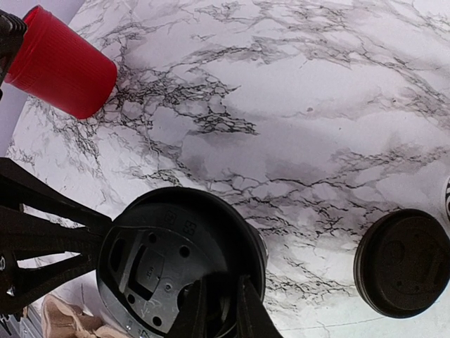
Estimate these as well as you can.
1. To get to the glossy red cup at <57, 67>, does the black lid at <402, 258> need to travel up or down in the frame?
up
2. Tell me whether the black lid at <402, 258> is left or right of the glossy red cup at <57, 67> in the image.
right
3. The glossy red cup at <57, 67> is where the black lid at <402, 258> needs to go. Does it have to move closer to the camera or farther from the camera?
farther
